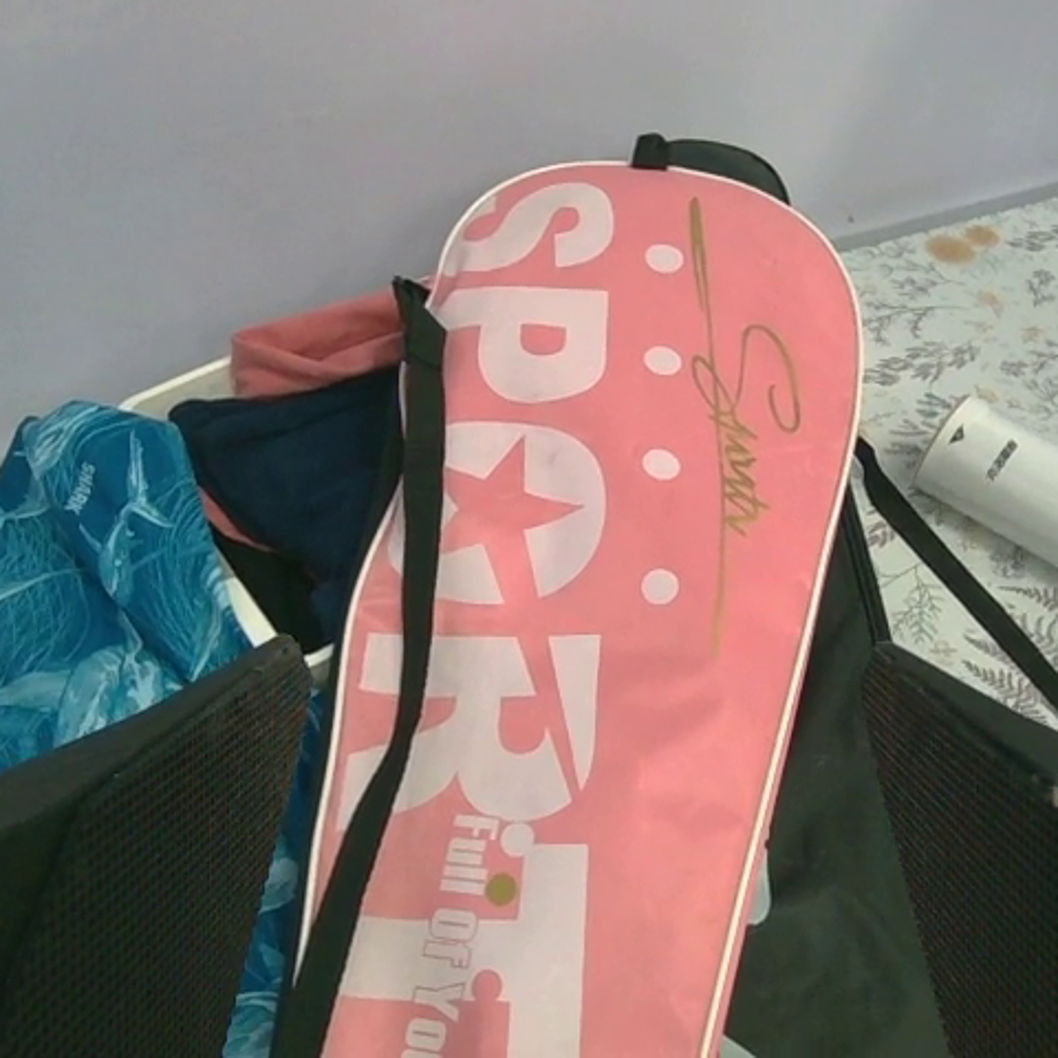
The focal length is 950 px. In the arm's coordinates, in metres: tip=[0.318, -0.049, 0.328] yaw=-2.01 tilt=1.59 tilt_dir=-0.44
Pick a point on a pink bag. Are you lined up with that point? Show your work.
Pink bag: at (611, 574)
Going straight down, the gripper lands: below the picture
Gap right in the picture ~ 0.013 m
Gap up in the picture ~ 0.176 m
Picture right, in the arm's axes = (cos(yaw), sin(yaw)) = (cos(-2.01), sin(-2.01)) = (-0.425, -0.905)
Picture up, in the arm's axes = (-sin(yaw), cos(yaw)) = (0.905, -0.425)
Move = gap right * picture right + gap up * picture up = 0.013 * (-0.425, -0.905) + 0.176 * (0.905, -0.425) = (0.154, -0.087) m
New position = tip + move = (0.318, -0.049) + (0.154, -0.087) = (0.472, -0.136) m
Distance to move = sqrt(0.154**2 + (-0.087)**2) = 0.177 m
Lined up (within 0.02 m)? 0.177 >= 0.02, so no
